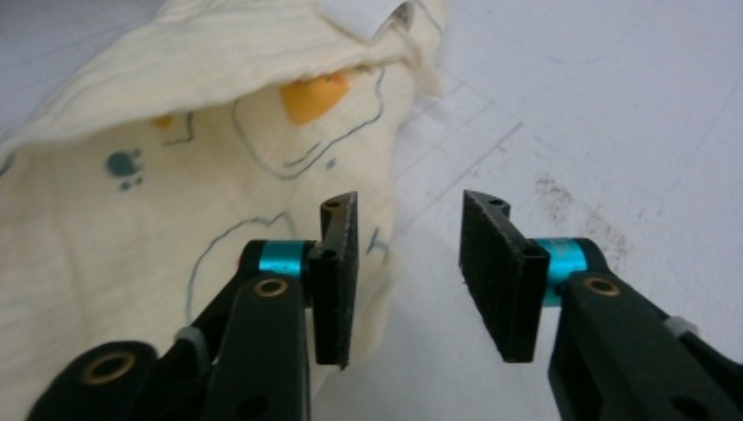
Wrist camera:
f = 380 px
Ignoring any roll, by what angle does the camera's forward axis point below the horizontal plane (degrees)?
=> 58 degrees
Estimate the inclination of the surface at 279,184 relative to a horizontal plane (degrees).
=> 27 degrees
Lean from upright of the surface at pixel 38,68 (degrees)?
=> 90 degrees
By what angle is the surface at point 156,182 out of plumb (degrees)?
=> 60 degrees
